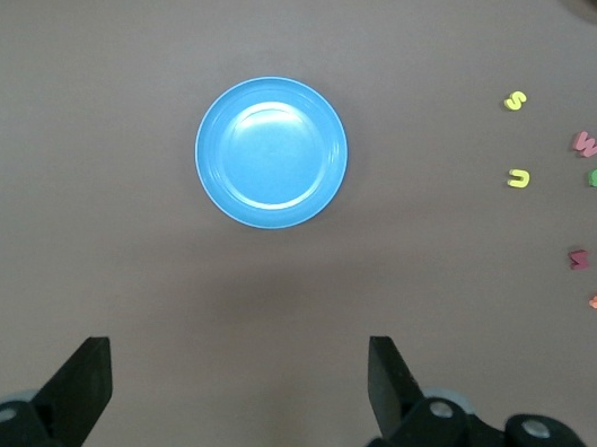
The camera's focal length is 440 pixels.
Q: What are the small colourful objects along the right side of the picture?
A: Letter-shaped pieces
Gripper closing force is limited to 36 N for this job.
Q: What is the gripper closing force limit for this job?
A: 36 N
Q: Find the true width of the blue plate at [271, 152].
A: ~200 mm
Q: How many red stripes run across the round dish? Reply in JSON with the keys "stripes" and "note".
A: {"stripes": 0, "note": "The round dish has no red stripes; it is plain."}
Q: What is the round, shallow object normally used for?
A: Serving or holding food
